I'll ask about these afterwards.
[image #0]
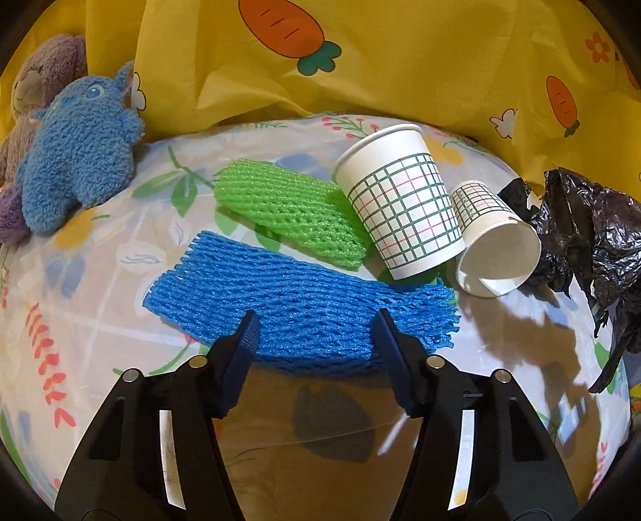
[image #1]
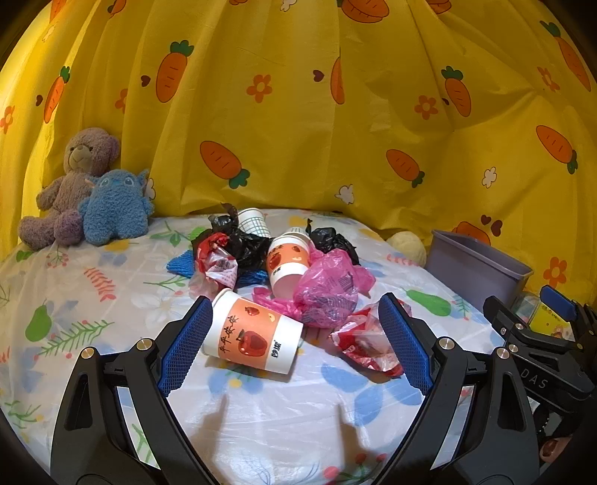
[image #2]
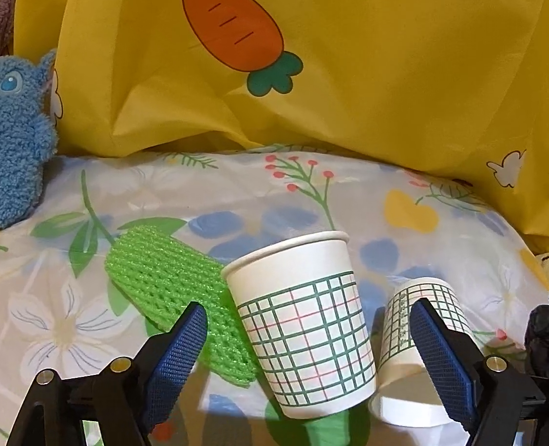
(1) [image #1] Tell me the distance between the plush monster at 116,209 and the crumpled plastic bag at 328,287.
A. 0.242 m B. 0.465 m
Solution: B. 0.465 m
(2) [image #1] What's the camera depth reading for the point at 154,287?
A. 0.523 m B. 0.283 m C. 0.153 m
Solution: B. 0.283 m
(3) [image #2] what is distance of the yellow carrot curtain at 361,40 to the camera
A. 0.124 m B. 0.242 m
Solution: B. 0.242 m
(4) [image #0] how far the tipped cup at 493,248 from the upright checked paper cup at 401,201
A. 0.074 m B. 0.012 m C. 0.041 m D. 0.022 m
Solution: A. 0.074 m
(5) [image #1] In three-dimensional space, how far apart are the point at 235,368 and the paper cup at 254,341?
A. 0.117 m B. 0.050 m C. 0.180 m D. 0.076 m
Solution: B. 0.050 m
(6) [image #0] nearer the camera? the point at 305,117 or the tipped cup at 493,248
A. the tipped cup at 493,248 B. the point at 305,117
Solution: A. the tipped cup at 493,248
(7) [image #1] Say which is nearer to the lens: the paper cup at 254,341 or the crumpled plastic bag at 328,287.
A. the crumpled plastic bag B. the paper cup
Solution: B. the paper cup
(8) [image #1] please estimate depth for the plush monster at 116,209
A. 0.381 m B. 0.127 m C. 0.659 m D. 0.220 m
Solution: A. 0.381 m
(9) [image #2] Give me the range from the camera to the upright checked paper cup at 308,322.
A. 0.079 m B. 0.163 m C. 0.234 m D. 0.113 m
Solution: D. 0.113 m
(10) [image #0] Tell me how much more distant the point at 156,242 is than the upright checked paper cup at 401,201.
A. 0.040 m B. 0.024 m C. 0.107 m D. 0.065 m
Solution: A. 0.040 m
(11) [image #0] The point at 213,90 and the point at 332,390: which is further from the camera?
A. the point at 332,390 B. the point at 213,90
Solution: B. the point at 213,90
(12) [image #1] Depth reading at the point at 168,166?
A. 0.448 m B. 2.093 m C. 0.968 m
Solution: A. 0.448 m
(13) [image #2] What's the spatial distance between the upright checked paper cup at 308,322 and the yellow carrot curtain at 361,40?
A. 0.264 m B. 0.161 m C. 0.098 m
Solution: A. 0.264 m
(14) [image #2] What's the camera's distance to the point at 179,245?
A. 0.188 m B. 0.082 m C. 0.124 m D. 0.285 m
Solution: A. 0.188 m
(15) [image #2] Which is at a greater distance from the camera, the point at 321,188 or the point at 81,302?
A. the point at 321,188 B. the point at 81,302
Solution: A. the point at 321,188
